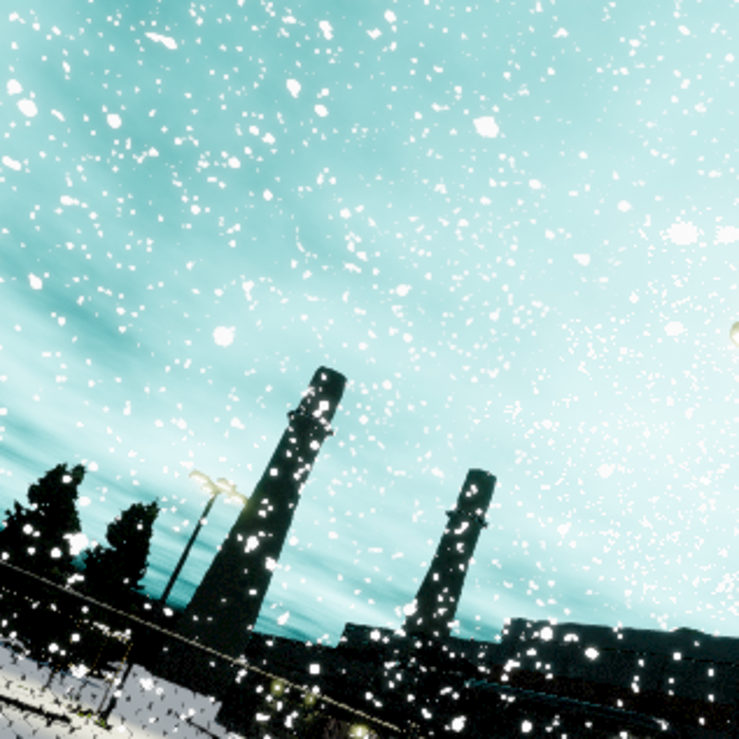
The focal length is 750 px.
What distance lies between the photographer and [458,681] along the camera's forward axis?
36.2m

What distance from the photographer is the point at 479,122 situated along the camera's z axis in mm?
5947

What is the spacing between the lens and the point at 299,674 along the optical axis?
50.4 meters

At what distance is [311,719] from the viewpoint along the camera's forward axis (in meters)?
46.0

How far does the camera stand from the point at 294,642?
53765mm

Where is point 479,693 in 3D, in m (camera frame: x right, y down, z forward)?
(5.24, 15.56, 33.07)

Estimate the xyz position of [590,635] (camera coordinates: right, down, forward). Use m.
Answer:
(9.88, 11.97, 31.09)

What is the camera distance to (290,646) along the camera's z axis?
5432 cm

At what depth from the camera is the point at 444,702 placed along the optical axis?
36177 millimetres

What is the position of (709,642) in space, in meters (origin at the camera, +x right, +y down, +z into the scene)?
(12.91, 10.44, 26.20)

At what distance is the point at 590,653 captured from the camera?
36.9ft

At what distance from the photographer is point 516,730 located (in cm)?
3161
